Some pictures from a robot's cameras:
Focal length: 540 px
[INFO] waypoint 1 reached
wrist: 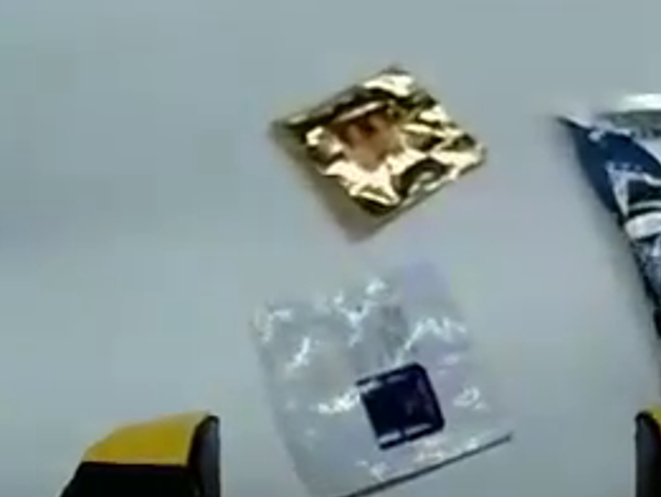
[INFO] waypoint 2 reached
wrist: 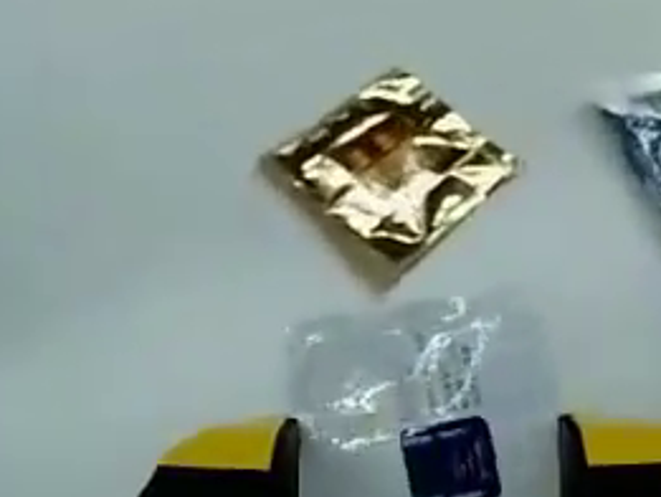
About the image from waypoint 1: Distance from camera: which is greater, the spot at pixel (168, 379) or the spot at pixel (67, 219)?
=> spot at pixel (67, 219)
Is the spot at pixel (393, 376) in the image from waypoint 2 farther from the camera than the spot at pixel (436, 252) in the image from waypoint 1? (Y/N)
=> N
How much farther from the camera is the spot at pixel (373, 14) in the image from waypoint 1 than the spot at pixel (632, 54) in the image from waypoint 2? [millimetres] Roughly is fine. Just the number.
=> 64
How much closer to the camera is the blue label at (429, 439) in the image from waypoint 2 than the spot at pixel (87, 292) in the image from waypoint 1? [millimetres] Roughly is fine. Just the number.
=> 49
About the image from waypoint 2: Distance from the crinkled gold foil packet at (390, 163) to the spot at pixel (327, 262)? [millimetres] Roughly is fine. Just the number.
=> 40
